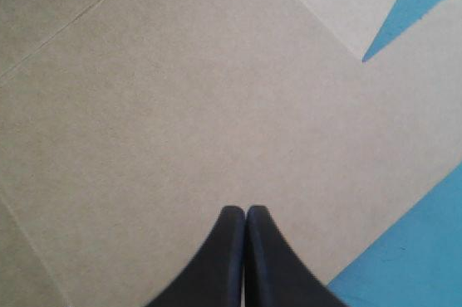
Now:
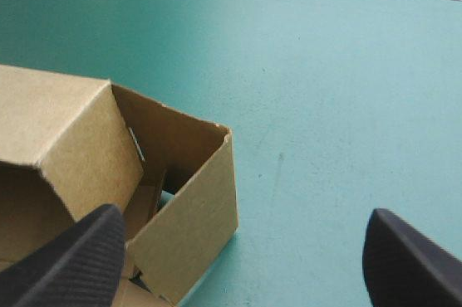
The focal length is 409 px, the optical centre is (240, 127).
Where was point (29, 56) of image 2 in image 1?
out of view
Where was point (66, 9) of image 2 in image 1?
out of view
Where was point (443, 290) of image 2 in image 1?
on the gripper
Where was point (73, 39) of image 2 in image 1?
out of view
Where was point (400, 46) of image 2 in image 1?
out of view
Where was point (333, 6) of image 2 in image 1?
out of view
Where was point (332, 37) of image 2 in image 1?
out of view
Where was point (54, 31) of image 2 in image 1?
out of view
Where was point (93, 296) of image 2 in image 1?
on the gripper
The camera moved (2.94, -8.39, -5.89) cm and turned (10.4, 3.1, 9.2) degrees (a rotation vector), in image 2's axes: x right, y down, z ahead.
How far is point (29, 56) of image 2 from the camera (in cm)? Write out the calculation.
Same point in image 1: out of view, so can't triangulate
Depth ~ 59.3 cm
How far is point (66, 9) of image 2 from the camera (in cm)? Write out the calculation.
Same point in image 1: out of view, so can't triangulate
Depth ~ 65.6 cm
